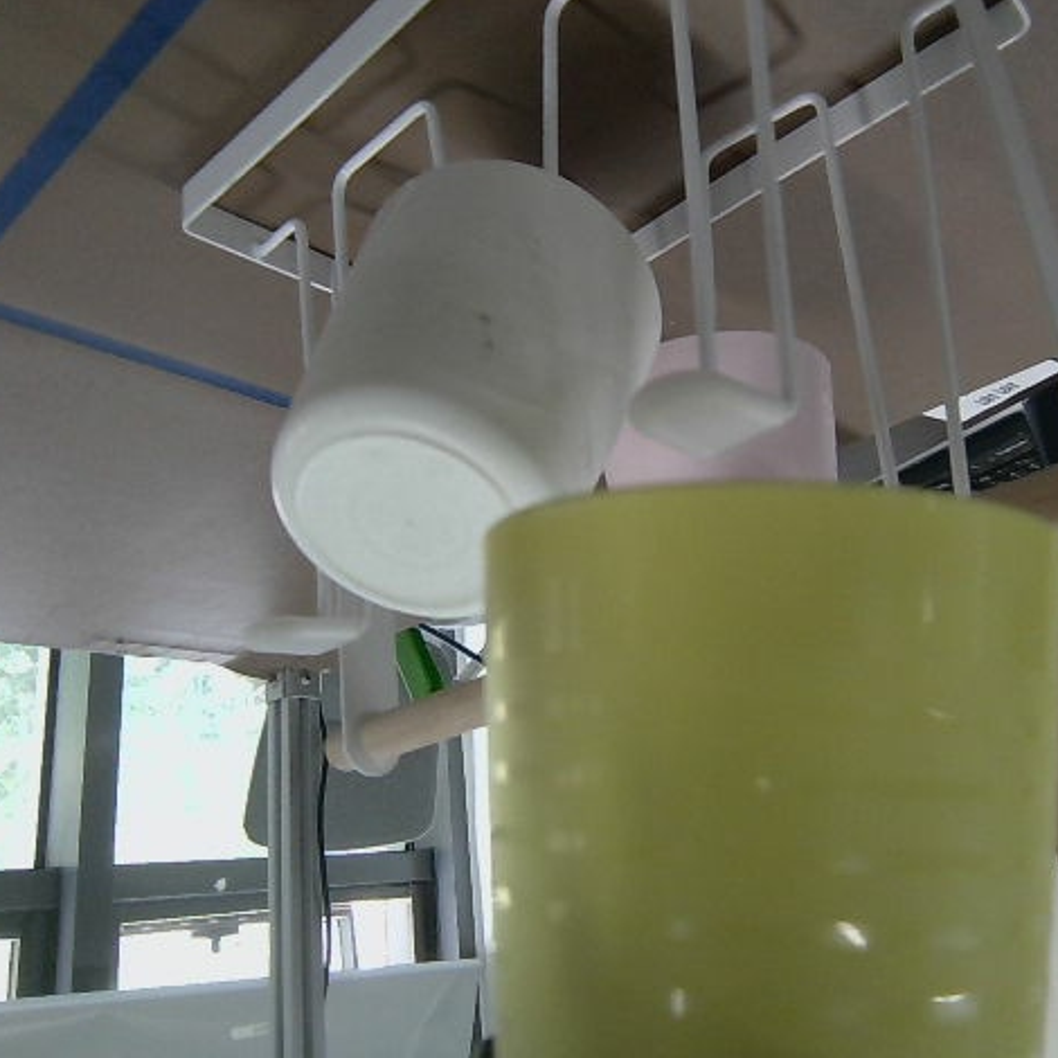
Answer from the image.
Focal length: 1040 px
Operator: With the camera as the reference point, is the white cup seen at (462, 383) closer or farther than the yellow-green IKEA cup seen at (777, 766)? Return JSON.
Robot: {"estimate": "farther"}
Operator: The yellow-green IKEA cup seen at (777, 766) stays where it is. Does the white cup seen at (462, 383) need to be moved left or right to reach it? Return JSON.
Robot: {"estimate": "right"}
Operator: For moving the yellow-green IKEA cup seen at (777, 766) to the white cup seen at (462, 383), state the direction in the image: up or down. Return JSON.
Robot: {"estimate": "up"}
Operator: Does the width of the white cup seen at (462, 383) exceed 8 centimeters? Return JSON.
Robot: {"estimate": false}
